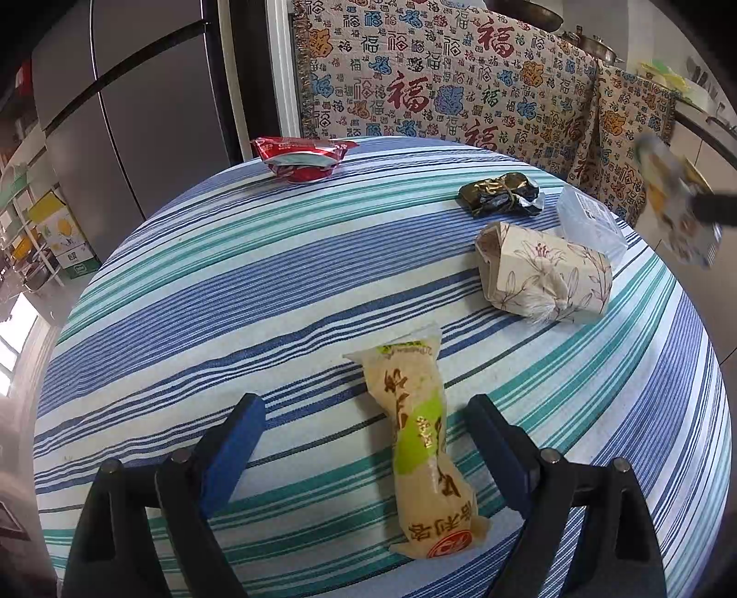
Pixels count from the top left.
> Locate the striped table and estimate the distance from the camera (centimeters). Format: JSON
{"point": [231, 299], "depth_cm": 15.5}
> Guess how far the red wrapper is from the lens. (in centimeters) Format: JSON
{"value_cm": 19.8}
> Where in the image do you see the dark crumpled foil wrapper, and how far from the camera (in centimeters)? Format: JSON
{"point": [502, 193], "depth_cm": 20.2}
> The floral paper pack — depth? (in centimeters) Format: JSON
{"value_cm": 12.4}
